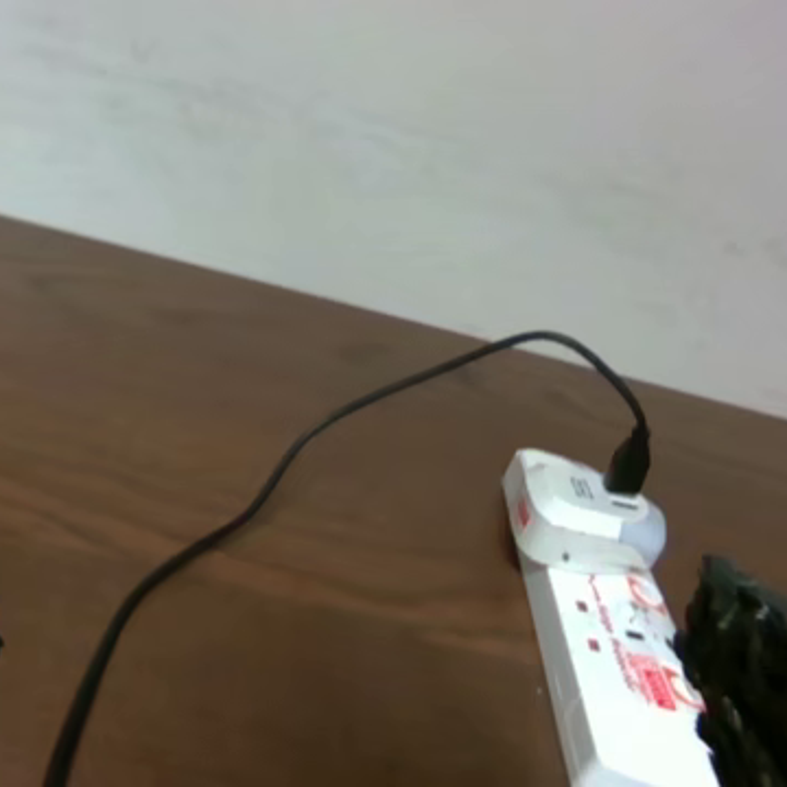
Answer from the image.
[request] In the eye-in-hand camera, how far vertically is the white power strip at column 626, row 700 from the gripper's approach line?
[reply] 6.0 in down
[request] Would the gripper have to move left or right to meet the white power strip?
[reply] Right
[request] Can you tell how far the white power strip is from the camera?
[reply] Roughly 10.8 in
